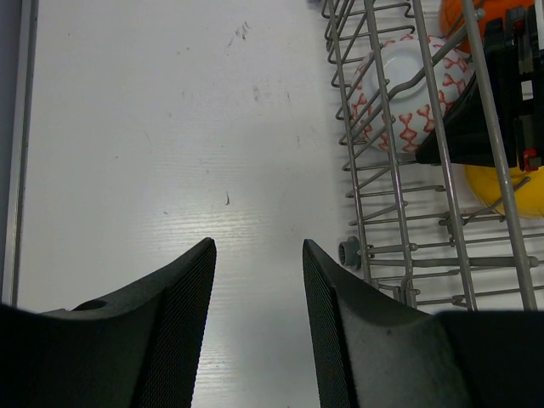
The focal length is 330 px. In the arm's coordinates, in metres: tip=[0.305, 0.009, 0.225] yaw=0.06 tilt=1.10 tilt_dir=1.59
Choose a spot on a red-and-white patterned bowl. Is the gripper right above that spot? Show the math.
Red-and-white patterned bowl: at (401, 53)
Spot straight below the gripper: (250, 265)
Offset right in the picture ~ 0.125 m
Offset up in the picture ~ 0.179 m
Picture right, in the arm's axes = (cos(yaw), sin(yaw)) = (cos(0.06), sin(0.06)) = (0.998, 0.060)
Picture up, in the arm's axes = (-sin(yaw), cos(yaw)) = (-0.060, 0.998)
Move = offset right * picture right + offset up * picture up = 0.125 * (0.998, 0.060) + 0.179 * (-0.060, 0.998) = (0.114, 0.186) m
Goal = tip + move = (0.305, 0.009) + (0.114, 0.186) = (0.419, 0.195) m
Length of the move = sqrt(0.114**2 + 0.186**2) = 0.218 m
Lined up (within 0.02 m)? 0.218 >= 0.02, so no
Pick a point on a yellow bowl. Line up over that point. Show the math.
Yellow bowl: at (482, 178)
Spot straight below the gripper: (250, 265)
Offset right in the picture ~ 0.220 m
Offset up in the picture ~ 0.082 m
Picture right, in the arm's axes = (cos(yaw), sin(yaw)) = (cos(0.06), sin(0.06)) = (0.998, 0.060)
Picture up, in the arm's axes = (-sin(yaw), cos(yaw)) = (-0.060, 0.998)
Move = offset right * picture right + offset up * picture up = 0.220 * (0.998, 0.060) + 0.082 * (-0.060, 0.998) = (0.215, 0.095) m
Goal = tip + move = (0.305, 0.009) + (0.215, 0.095) = (0.520, 0.104) m
Length of the move = sqrt(0.215**2 + 0.095**2) = 0.235 m
Lined up to begin with (within 0.02 m)? 0.235 >= 0.02, so no
